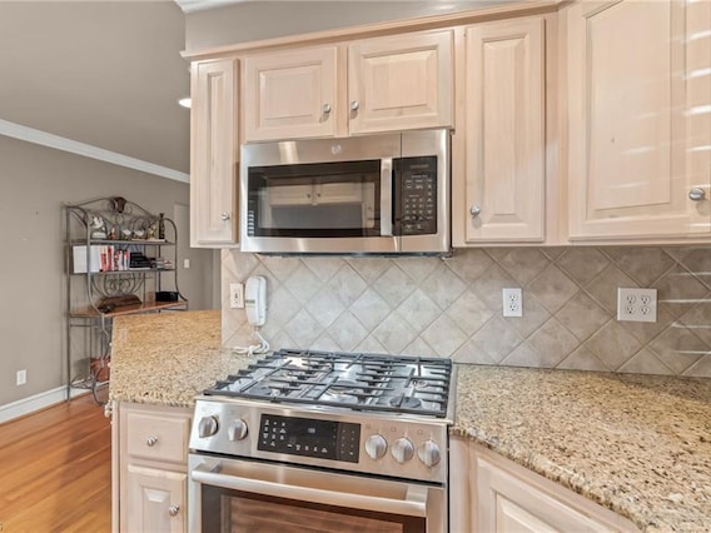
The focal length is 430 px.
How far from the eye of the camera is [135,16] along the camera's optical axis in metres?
1.93

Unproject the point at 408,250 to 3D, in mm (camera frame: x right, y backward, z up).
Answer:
(184, -1483, 55)

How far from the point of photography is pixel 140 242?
4424 millimetres

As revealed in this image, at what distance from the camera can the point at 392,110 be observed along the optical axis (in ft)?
5.10

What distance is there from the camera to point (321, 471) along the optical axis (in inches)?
46.4

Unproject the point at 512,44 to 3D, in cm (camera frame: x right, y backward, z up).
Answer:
(53, -145, 75)

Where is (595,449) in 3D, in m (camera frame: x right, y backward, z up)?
(0.54, -0.97, -0.41)

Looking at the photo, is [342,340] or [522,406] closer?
[522,406]

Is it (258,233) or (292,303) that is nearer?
(258,233)

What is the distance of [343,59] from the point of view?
1.61m

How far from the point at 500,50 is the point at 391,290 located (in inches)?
38.5

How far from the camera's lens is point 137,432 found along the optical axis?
1394 millimetres

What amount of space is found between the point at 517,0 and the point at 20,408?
460cm

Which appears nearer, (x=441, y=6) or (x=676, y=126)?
(x=676, y=126)

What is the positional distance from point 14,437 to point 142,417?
281 cm

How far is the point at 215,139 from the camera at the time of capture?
5.73 ft

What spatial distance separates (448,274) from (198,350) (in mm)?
1170

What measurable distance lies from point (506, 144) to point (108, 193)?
4.36 meters

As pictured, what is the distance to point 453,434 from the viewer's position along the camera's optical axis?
3.69 ft

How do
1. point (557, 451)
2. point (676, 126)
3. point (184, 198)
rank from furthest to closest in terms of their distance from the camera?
point (184, 198) > point (676, 126) > point (557, 451)

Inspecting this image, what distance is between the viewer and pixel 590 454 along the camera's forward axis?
3.10 ft

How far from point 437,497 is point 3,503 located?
2644mm

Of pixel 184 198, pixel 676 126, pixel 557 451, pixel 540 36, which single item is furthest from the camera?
pixel 184 198
